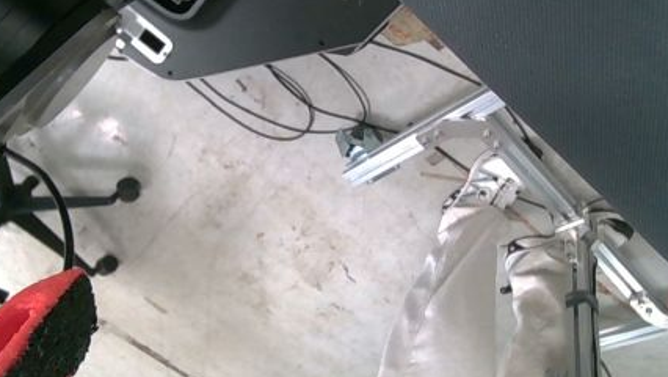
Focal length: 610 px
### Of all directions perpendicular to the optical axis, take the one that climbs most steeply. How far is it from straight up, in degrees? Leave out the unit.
45

